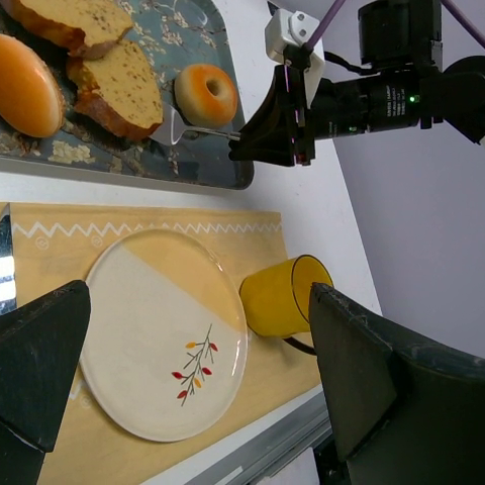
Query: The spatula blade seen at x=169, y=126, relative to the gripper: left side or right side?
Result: left
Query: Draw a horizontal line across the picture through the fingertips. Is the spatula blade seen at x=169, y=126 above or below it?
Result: above
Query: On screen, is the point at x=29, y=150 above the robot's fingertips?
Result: yes
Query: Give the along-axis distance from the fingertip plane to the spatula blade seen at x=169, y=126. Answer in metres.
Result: 0.305
